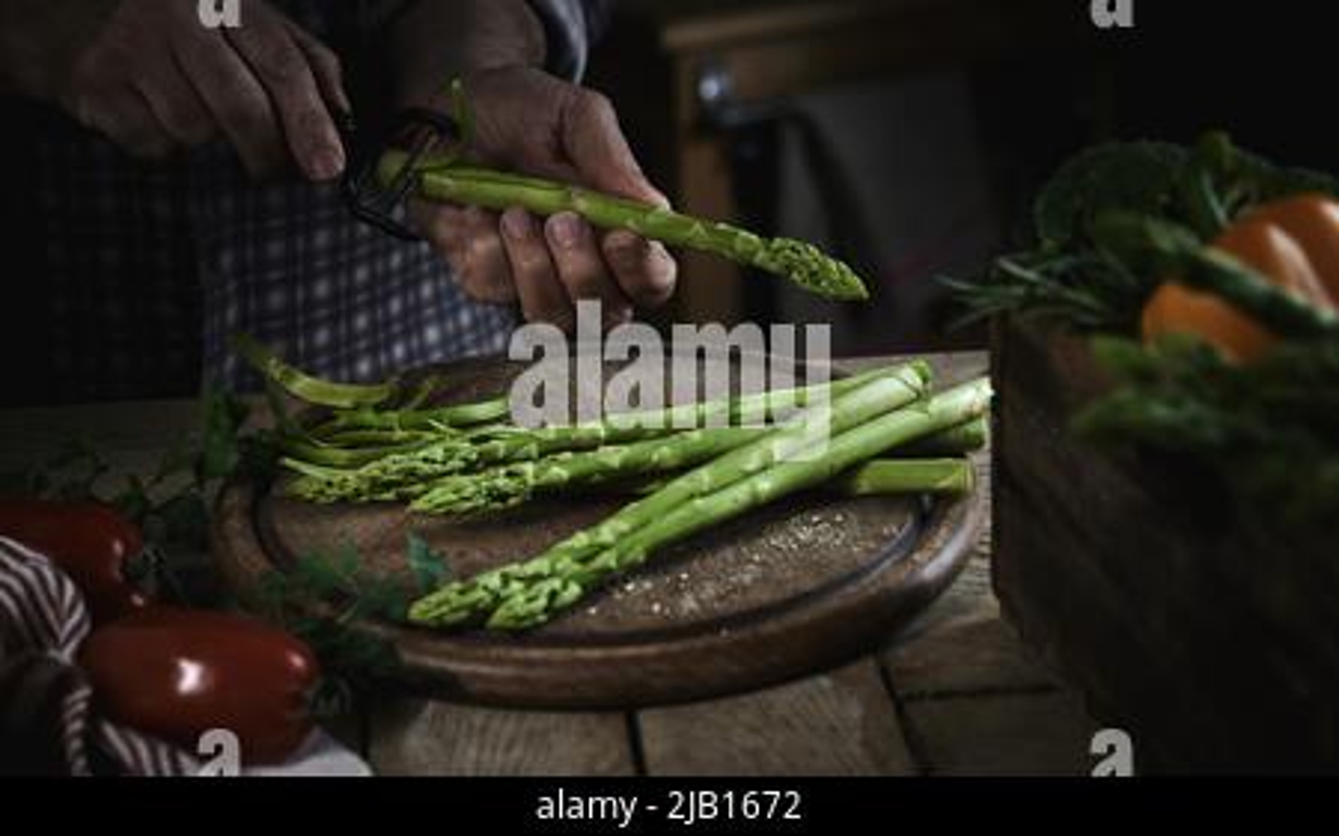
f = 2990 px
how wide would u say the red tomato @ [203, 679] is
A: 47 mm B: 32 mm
A
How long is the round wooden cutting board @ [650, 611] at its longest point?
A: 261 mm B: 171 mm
A
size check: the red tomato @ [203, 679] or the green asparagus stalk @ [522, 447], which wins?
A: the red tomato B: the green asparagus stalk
B
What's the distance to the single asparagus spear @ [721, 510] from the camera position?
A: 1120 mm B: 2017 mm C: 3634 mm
A
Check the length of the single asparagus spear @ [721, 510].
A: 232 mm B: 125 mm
A
